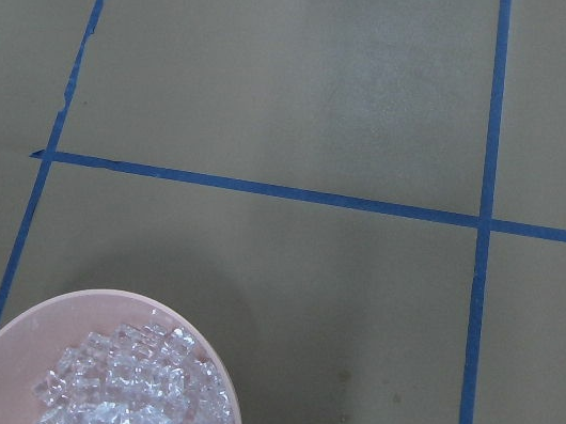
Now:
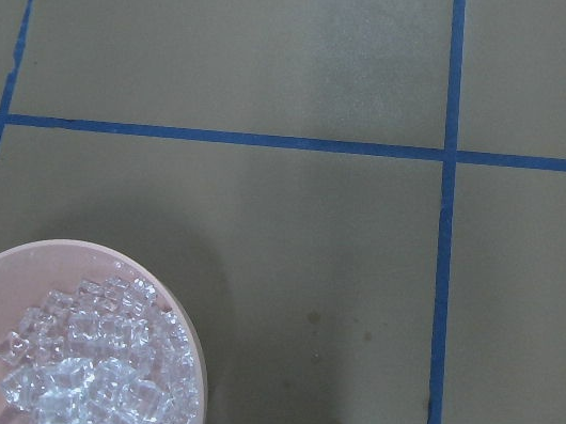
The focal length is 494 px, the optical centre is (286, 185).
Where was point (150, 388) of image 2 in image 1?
out of view
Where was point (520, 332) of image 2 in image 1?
[548, 405]
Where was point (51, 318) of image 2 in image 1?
[90, 361]
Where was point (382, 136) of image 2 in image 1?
[419, 199]
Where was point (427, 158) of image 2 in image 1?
[462, 224]
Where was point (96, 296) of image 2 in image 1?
[135, 341]
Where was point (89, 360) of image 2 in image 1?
[125, 406]
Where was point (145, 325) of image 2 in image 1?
[181, 374]
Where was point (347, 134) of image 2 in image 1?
[385, 194]
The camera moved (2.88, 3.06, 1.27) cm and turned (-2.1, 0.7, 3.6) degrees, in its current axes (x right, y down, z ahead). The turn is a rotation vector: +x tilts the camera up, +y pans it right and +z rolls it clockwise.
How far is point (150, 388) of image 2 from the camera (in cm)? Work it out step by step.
In image 1: out of view, so can't triangulate
Depth by eye ~ 35.3 cm
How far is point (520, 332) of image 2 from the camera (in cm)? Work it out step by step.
In image 1: (548, 405)
Lens distortion: small
With the camera's turn undone = (548, 405) rotated by (2.1, -0.7, -3.6) degrees = (549, 366)
Disparity in y = 366 - 332 = 34 px
Pixels from centre = 366 - 185 = 181 px
Depth = (focal length * move down - pixels from centre * move ahead) / disparity = (494 * 3.06 - 181 * 1.27) / 34 = (1511.64 - 229.87) / 34 = 1281.77 / 34 = 37.7 cm
